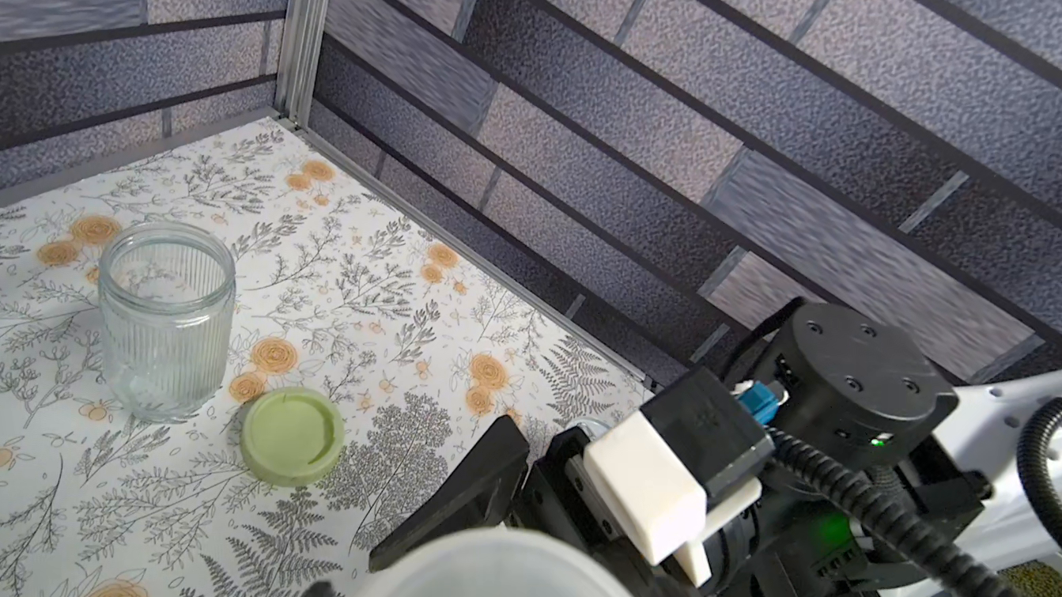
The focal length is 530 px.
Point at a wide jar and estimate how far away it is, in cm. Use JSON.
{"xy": [168, 290], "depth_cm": 34.9}
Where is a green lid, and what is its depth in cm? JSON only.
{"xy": [294, 425], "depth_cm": 44.6}
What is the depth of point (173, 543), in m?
0.362
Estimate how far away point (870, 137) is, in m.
0.531
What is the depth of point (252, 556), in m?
0.376
